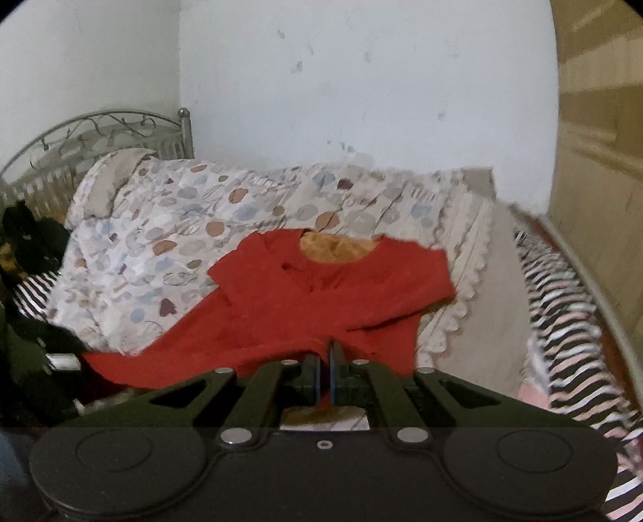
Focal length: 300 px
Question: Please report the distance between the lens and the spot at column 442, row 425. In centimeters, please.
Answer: ~6.6 cm

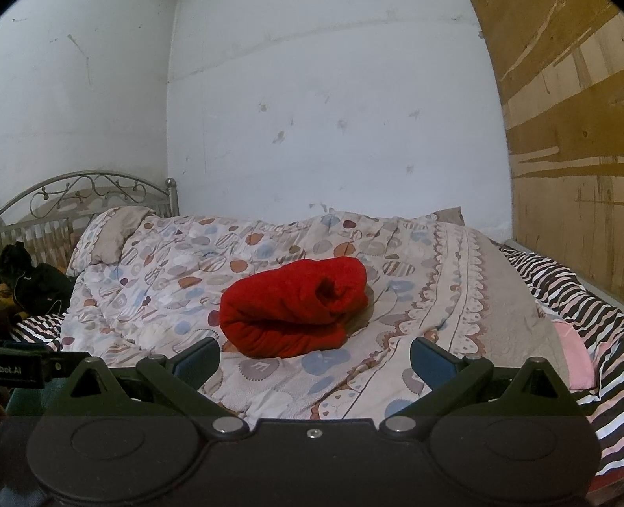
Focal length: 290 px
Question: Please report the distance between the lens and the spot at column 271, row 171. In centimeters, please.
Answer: ~185.2 cm

